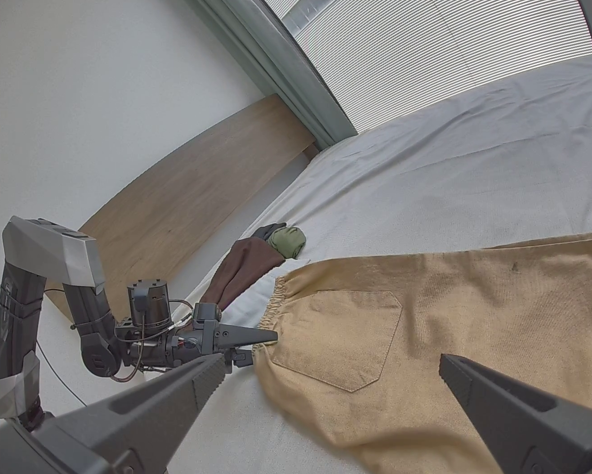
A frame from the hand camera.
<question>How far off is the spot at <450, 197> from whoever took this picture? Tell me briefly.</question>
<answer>33.0 centimeters.</answer>
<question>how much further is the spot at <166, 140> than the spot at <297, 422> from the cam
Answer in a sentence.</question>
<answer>It's 76.4 centimeters farther away.</answer>
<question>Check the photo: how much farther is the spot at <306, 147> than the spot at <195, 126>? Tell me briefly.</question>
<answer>by 29.3 centimeters</answer>
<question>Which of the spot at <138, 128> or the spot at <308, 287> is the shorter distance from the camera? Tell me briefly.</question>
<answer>Going with the spot at <308, 287>.</answer>
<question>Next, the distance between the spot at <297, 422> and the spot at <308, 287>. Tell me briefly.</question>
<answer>18.4 centimeters</answer>
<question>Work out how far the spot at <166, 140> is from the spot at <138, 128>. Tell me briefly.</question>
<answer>Best guess: 14.5 centimeters.</answer>
